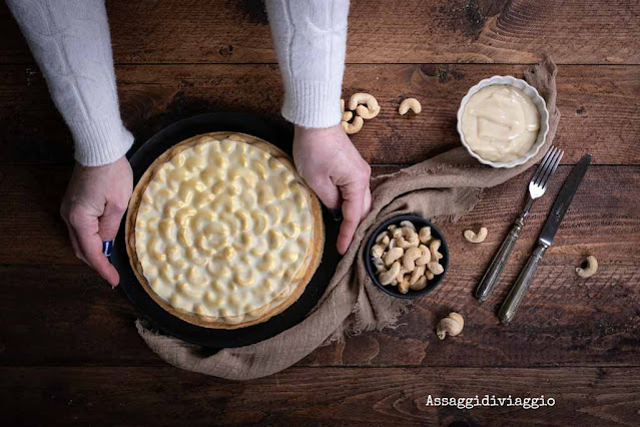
The camera's distance to the beige linen cloth located at (350, 278) comes out to 89.7 centimeters.
The camera's distance to the tart located at (223, 231) comes out to 86.1 centimeters.
The camera's distance to pixel (218, 89) comes out to 92.8 centimeters.
The camera's distance to the round dark baking pan located at (186, 327) comes out to 88.4 centimeters.
